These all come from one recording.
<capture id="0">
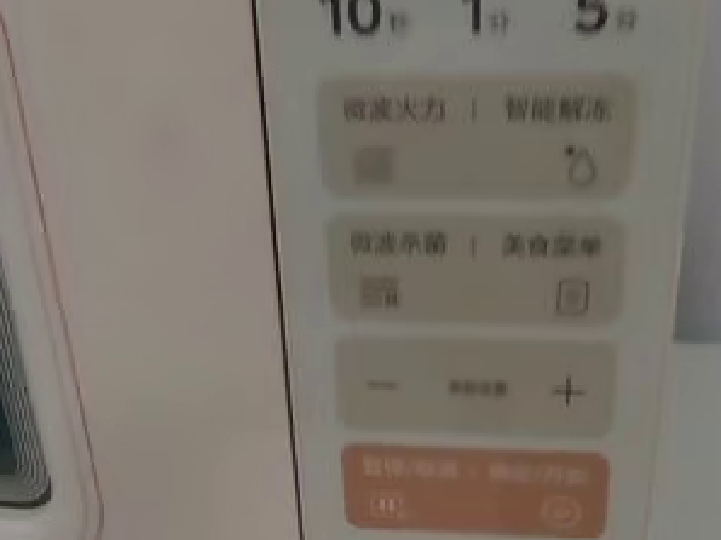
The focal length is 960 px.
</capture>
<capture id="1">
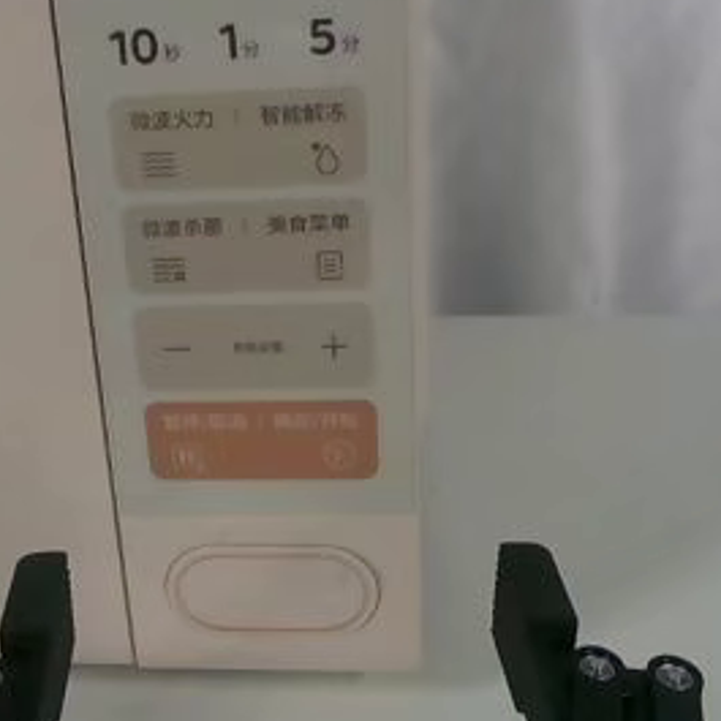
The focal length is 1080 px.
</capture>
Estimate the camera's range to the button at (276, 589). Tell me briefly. Seen from the camera, the button at (276, 589) lies at a depth of 288 mm.
